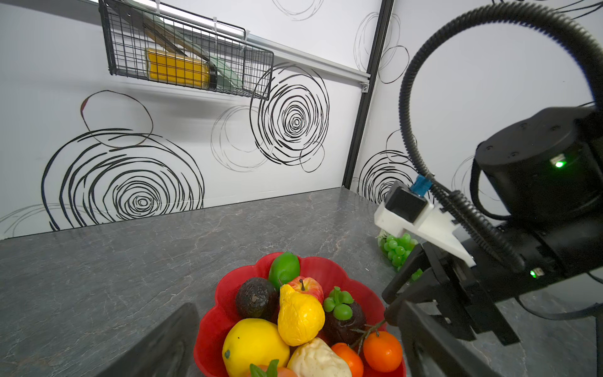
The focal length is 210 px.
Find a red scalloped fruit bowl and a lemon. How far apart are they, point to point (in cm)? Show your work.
Red scalloped fruit bowl: pixel (321, 269), depth ≈ 38.6 cm
Lemon: pixel (254, 344), depth ≈ 22.1 cm
Gap in the image plane ≈ 8.9 cm
Depth gap = 38.6 - 22.1 = 16.5 cm
Straight-line distance = √(gap in the image plane² + depth gap²) = √(8.9² + 16.5²) = 18.7 cm
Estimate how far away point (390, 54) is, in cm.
78.1
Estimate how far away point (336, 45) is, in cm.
71.6
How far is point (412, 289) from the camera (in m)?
0.218
